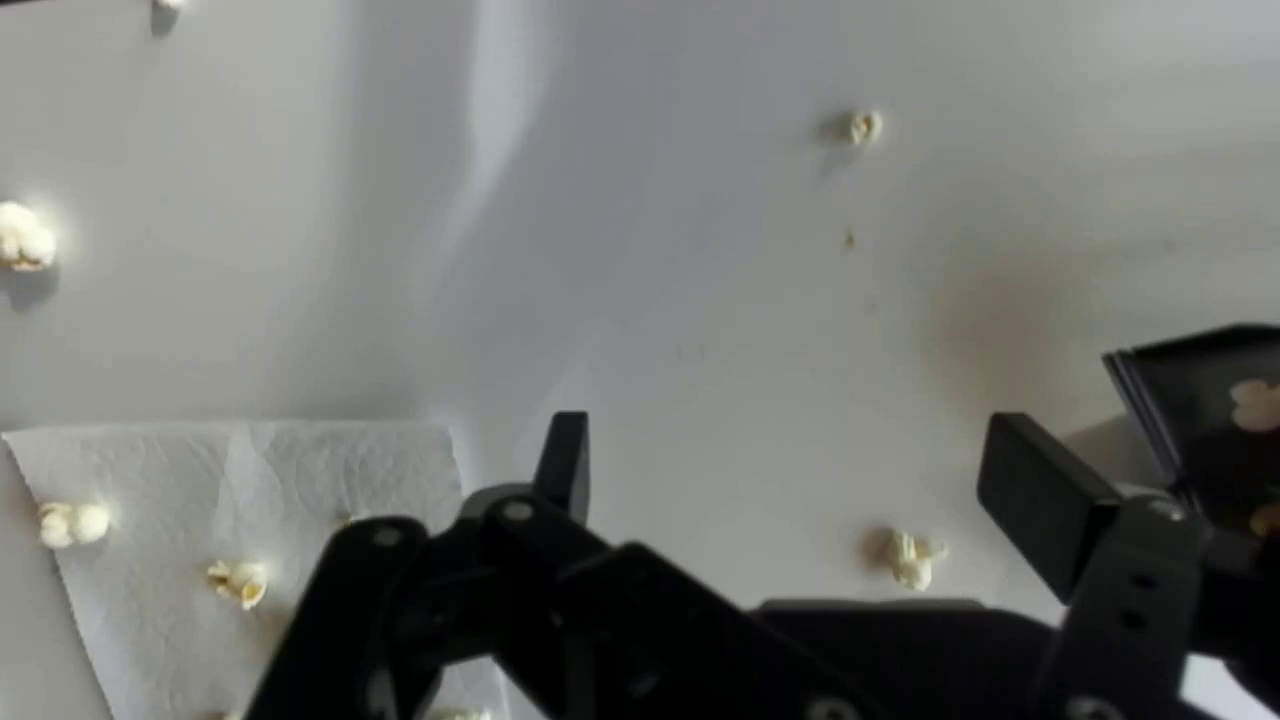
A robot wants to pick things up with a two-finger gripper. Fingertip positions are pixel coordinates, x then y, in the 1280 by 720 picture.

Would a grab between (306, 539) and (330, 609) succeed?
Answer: No

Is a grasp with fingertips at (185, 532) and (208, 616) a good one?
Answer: No

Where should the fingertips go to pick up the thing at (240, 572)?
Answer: [[245, 517], [245, 627]]

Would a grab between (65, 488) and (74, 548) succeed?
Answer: Yes

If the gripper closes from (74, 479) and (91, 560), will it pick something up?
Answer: Yes

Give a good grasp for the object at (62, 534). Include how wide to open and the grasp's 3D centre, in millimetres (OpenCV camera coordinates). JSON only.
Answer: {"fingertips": [[69, 481], [78, 557]], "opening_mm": 35, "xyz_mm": [-227, 62, 292]}

